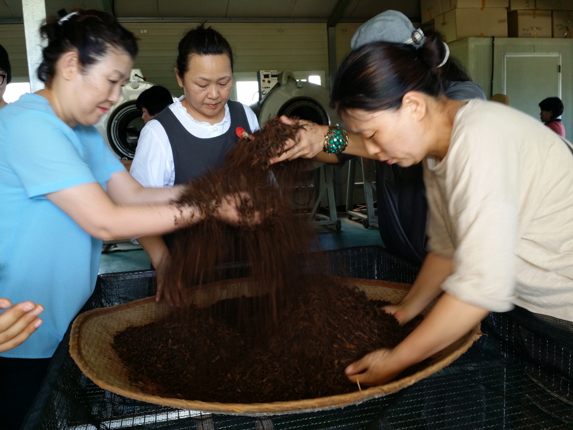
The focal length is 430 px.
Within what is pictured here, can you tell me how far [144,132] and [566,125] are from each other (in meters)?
6.30

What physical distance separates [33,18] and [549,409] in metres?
2.06

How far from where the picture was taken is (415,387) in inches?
33.0

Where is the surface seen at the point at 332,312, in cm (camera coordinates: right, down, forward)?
(11, 23, 102)

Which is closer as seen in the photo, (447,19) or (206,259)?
(206,259)

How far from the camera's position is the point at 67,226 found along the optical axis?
1.05 meters

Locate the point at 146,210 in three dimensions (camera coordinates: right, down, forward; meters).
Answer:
(-0.33, -0.01, 1.02)

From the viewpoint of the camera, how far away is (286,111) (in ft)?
16.9

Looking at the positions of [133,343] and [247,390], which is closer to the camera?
[247,390]

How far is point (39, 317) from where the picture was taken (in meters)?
1.06

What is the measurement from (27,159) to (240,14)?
5.68m

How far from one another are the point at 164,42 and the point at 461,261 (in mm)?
5927

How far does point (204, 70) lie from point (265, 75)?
4.09 metres

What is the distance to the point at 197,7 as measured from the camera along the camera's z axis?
5.71 m

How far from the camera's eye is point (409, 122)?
0.88 meters

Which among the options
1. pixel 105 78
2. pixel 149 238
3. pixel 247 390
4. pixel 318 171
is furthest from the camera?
pixel 318 171

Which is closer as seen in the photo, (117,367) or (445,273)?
(117,367)

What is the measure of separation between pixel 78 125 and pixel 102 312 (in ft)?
1.66

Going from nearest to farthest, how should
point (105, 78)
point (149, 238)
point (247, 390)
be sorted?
point (247, 390) < point (105, 78) < point (149, 238)

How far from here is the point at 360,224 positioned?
5.33 metres

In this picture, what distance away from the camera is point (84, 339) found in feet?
3.10

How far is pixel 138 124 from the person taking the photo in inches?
199

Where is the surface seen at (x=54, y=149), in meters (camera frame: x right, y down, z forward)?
(-0.50, -0.14, 0.93)
